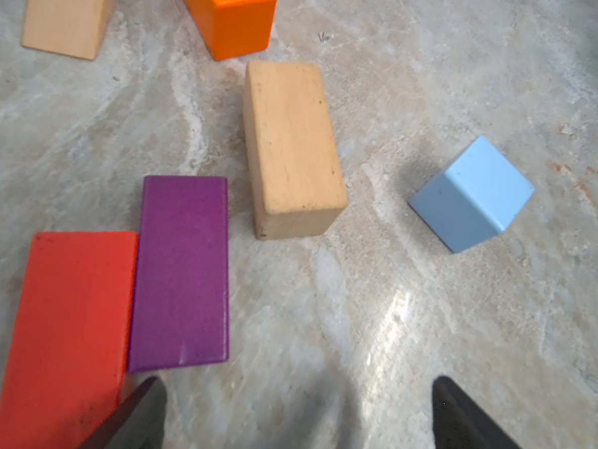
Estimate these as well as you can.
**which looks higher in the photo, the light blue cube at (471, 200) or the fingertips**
In the photo, the light blue cube at (471, 200) appears higher than the fingertips.

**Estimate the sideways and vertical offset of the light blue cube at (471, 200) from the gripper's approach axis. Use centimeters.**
Move the gripper 6.5cm right and 2.8cm up.

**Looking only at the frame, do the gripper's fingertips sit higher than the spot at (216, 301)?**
No.

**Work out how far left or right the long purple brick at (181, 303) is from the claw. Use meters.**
About 0.037m left.

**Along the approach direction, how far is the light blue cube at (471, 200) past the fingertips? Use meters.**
0.053m.

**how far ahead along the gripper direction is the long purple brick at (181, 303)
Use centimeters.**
Something like 1.8cm.

